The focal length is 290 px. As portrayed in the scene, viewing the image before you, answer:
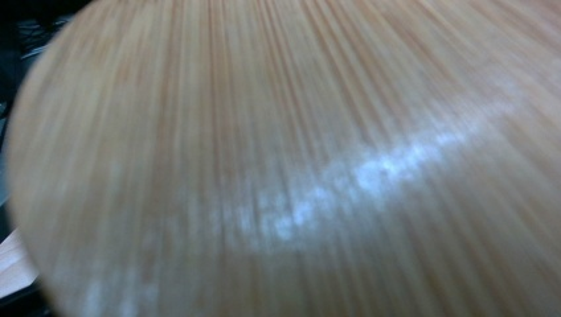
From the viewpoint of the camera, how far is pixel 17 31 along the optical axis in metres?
1.438

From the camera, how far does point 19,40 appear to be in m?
1.398

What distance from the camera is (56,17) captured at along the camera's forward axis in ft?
5.035

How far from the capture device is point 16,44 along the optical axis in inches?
53.16
